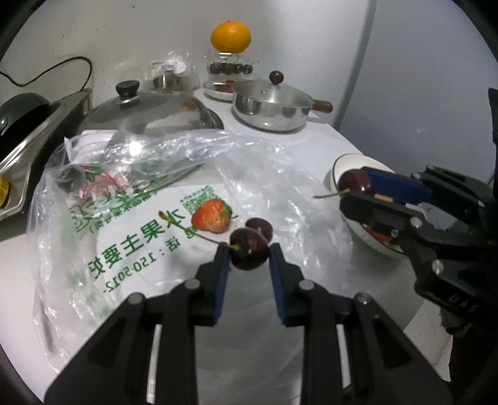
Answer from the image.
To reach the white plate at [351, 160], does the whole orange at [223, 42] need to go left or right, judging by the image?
right
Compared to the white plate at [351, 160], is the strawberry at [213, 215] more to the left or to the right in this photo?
left
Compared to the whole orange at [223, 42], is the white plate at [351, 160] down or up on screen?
down
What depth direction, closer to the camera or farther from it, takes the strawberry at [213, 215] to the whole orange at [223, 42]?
farther
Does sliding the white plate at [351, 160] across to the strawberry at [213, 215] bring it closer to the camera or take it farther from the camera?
closer
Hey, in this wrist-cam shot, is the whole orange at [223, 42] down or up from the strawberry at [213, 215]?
up
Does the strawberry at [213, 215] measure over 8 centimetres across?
nope
